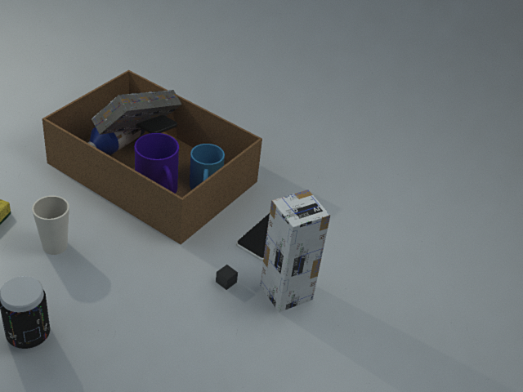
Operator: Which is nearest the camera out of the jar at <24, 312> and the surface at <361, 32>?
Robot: The jar at <24, 312>
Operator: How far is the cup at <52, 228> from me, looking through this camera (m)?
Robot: Roughly 1.44 metres
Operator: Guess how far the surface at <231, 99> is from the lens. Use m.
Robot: Roughly 1.95 metres
